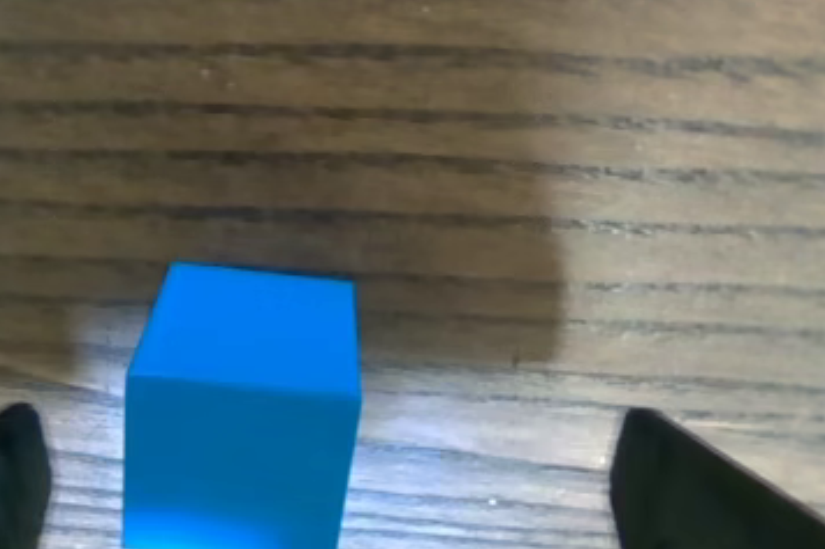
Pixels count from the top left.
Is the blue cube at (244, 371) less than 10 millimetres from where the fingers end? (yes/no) No.
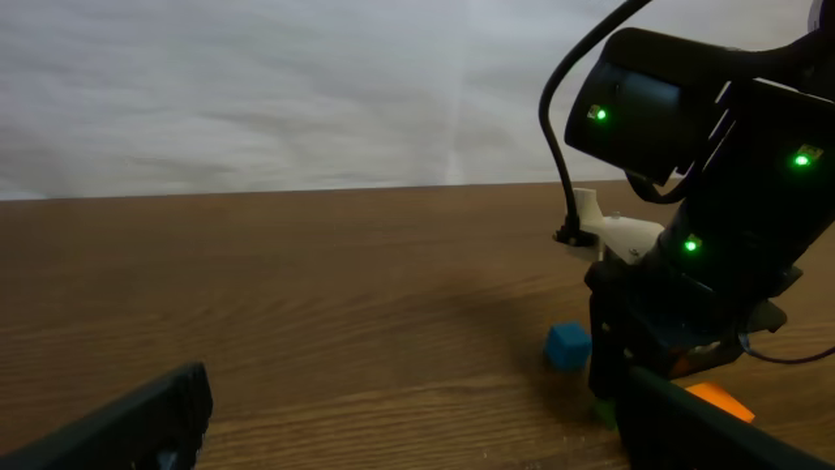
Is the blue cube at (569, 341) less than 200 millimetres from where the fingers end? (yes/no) No.
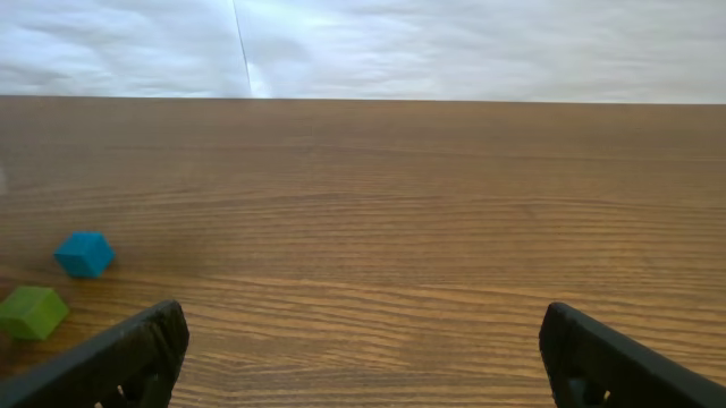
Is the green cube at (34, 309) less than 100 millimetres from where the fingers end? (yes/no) No.
